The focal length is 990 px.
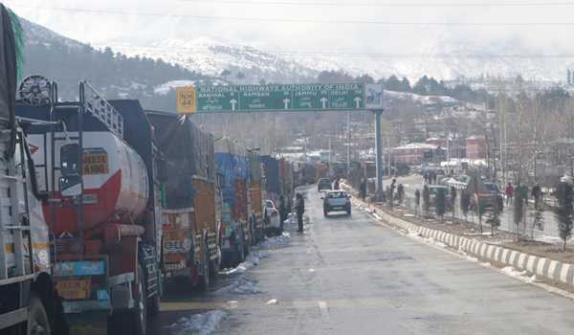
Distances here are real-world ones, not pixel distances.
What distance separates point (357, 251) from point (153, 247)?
15901 millimetres

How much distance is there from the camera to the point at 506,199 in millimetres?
61469

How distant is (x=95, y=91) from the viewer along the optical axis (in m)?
12.3

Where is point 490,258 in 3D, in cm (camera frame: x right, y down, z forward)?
(510, 229, 2486)

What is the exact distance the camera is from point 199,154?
20.3 meters

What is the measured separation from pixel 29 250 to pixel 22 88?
3.76 metres

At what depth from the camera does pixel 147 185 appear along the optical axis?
15.0 m

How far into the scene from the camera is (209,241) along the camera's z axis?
834 inches

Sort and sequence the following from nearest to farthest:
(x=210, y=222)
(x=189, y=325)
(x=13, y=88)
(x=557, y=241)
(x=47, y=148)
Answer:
(x=13, y=88)
(x=47, y=148)
(x=189, y=325)
(x=210, y=222)
(x=557, y=241)

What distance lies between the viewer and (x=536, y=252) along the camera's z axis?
2453 centimetres

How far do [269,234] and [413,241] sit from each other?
31.3 ft

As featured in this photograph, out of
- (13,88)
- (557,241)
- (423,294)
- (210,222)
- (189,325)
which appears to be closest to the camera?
(13,88)

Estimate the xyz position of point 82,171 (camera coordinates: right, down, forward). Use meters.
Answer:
(-2.43, 0.05, 11.78)

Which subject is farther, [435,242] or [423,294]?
[435,242]

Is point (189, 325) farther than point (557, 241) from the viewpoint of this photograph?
No

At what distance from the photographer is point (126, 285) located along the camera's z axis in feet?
40.3

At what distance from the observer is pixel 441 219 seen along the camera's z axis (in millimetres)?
44750

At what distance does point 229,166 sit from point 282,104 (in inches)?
1299

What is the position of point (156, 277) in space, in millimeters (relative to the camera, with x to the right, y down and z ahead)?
(-1942, 1629, 14727)

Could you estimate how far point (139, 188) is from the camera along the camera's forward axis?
13906 mm

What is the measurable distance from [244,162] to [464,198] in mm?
11285

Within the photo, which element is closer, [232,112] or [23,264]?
[23,264]

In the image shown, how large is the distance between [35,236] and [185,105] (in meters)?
50.2
